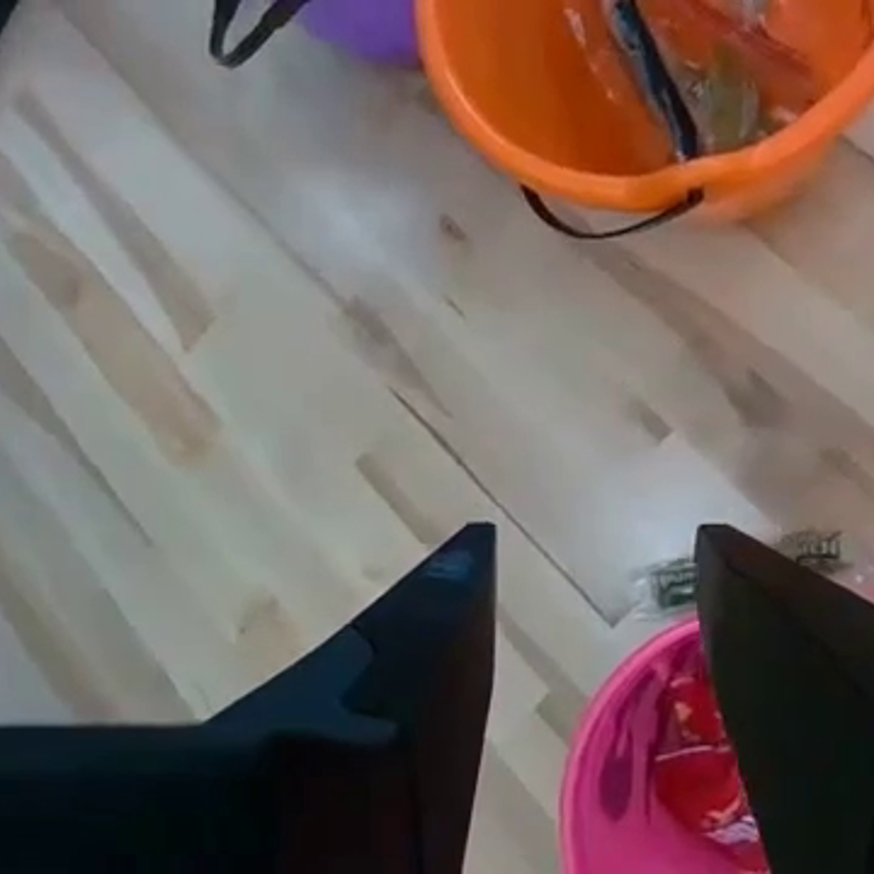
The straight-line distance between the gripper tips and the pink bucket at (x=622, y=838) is 21 cm.
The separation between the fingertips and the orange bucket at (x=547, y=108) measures 26 cm.
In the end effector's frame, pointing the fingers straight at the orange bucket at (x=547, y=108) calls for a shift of 1 cm to the left and 7 cm up.
